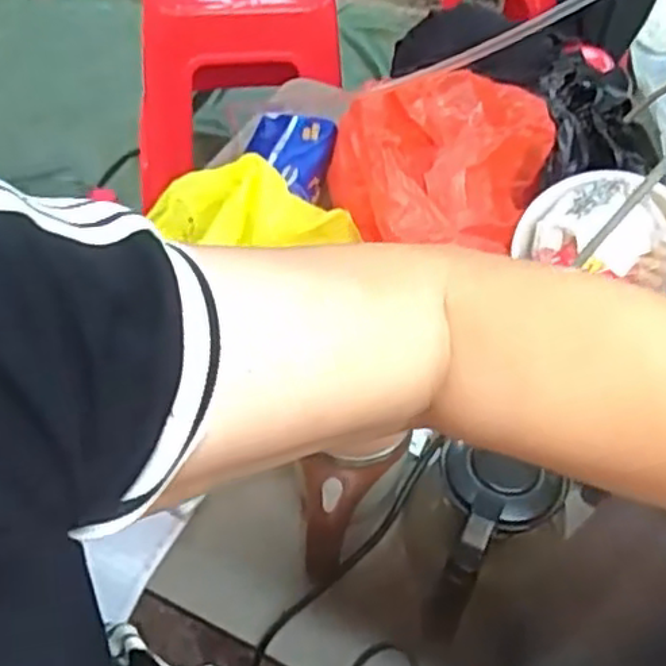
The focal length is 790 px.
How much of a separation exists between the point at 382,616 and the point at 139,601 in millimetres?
187

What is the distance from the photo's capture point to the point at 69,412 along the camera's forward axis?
187 millimetres

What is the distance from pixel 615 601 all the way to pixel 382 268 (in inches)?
9.66

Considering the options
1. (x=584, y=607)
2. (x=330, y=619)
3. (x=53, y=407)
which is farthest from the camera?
(x=330, y=619)

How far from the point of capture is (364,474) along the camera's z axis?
1.833 feet

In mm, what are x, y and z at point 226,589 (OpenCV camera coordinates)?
(-82, 196, 626)

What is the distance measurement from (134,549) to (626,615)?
374 millimetres

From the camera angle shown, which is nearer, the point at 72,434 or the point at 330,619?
the point at 72,434

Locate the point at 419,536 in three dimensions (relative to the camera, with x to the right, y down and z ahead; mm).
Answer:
(69, 161, 642)

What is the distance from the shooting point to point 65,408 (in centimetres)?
18.6

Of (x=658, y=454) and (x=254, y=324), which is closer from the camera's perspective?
(x=254, y=324)

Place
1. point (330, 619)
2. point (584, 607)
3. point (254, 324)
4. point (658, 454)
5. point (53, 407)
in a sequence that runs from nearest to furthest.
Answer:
point (53, 407), point (254, 324), point (658, 454), point (584, 607), point (330, 619)

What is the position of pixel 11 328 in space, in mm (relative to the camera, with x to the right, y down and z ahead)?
(-71, -1, 177)

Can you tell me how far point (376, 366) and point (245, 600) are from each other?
0.41 metres

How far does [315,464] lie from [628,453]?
30.1 cm

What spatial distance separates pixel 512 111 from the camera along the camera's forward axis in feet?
2.48

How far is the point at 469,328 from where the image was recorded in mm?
289

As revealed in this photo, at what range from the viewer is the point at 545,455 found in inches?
11.79

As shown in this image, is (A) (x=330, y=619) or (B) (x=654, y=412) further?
(A) (x=330, y=619)

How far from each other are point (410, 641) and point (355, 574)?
6.6 cm

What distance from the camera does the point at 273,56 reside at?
1.23 meters

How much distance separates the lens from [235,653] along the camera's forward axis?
1.970ft

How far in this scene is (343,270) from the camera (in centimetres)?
28.6
